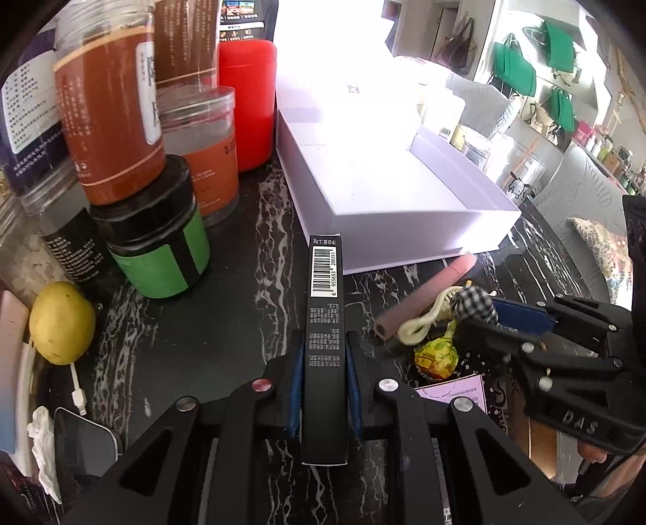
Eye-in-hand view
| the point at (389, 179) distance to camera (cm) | 27.8 |
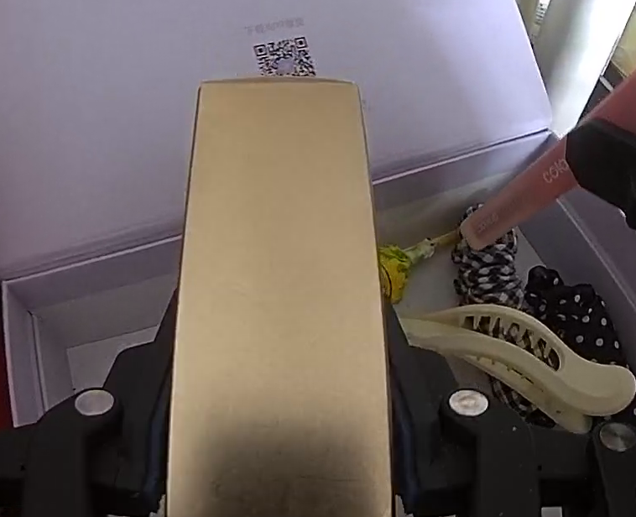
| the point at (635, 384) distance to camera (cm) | 15.4 |
